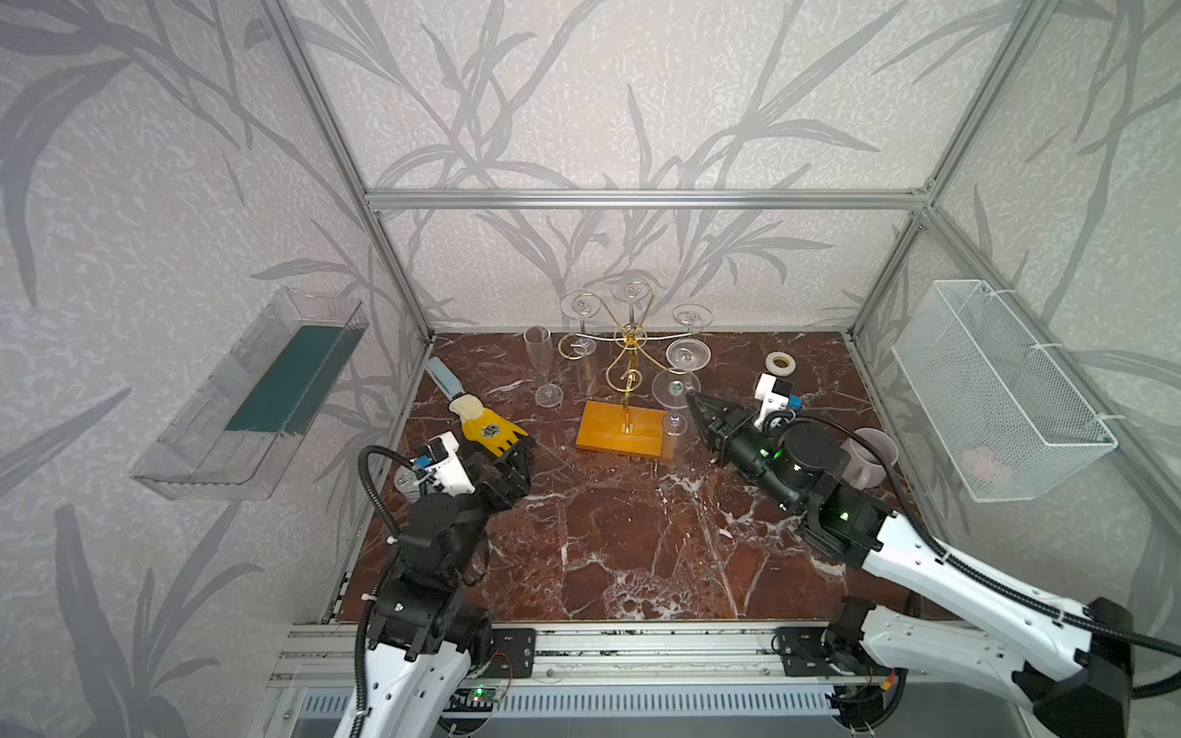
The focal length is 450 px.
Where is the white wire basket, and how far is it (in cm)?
(1020, 430), 62.5 cm
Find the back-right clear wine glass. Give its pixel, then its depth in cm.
(694, 318), 80.2 cm
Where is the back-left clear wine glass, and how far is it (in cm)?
(581, 305), 80.1 cm
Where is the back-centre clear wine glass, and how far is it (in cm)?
(630, 289), 82.7 cm
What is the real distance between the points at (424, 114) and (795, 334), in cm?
101.1
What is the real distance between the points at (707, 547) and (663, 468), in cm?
18.2
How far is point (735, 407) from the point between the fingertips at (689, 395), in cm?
7.5
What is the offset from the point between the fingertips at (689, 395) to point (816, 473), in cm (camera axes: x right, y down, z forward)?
11.3, 7.6, -17.2
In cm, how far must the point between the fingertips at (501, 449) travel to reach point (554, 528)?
25.4
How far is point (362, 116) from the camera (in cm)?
85.2
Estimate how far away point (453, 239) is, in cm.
106.5
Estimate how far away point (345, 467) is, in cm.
93.4
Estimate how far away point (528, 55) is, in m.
0.788
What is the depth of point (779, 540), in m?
0.879
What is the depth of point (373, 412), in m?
1.035
